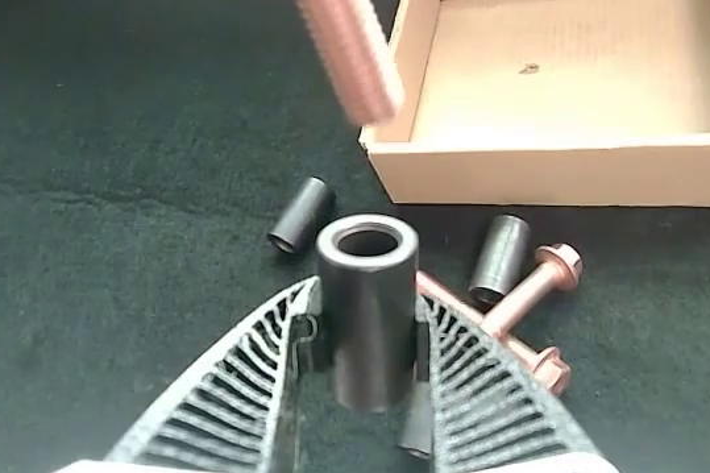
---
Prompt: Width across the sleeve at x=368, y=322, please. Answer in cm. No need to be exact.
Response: 2 cm

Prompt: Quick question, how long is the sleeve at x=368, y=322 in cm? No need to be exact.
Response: 4 cm

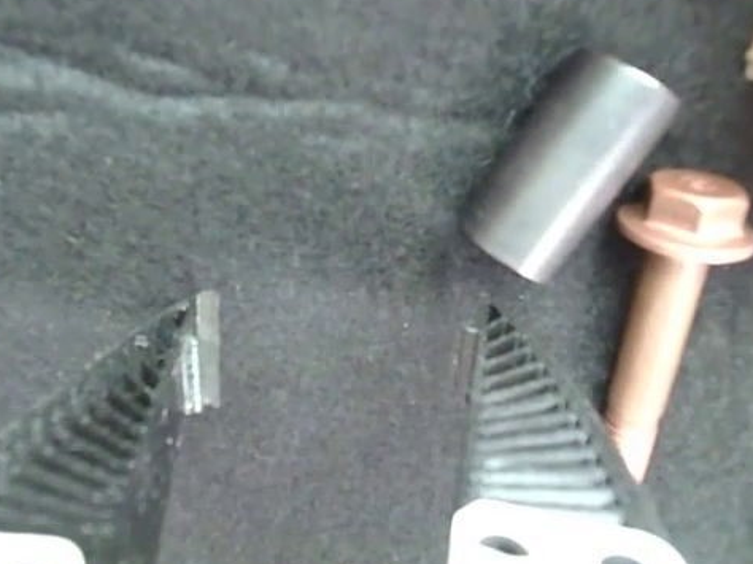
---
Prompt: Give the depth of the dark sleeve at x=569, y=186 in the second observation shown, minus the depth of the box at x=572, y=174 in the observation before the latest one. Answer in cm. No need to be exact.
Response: -14 cm

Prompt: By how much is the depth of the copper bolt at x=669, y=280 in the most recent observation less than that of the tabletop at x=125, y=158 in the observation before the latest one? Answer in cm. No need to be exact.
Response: 25 cm

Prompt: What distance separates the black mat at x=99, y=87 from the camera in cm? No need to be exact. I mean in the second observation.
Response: 13 cm

